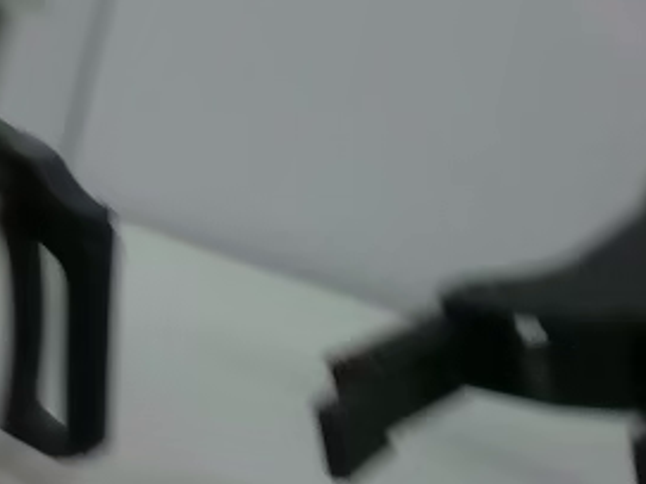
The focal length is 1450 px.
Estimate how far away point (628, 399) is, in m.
0.36
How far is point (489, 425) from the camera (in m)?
0.73
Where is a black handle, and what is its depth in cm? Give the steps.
Position in the image: (48, 213)
Endpoints: (43, 145), (67, 456)
Span in pixels = √((67 - 43)² + (456 - 145)²) = 312 px
True span ≈ 11.0 cm
Depth = focal length · true span / span in pixels = 1450 · 11.0 / 312 = 51.1 cm
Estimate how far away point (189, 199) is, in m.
0.94
